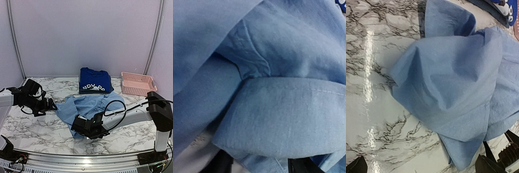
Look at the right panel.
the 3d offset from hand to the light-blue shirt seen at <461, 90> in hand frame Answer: right by 41 millimeters, up by 37 millimeters and forward by 62 millimeters
